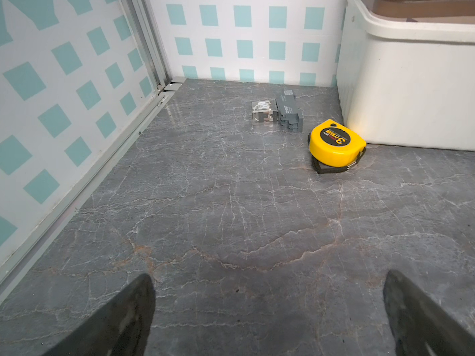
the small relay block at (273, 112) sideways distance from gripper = Right by 1.0 centimetres
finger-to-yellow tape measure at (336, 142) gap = 18.9 centimetres
